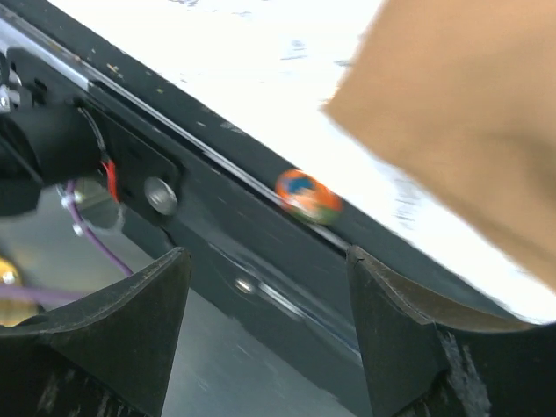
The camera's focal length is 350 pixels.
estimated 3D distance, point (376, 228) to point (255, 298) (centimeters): 12.3
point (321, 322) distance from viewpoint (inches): 10.3
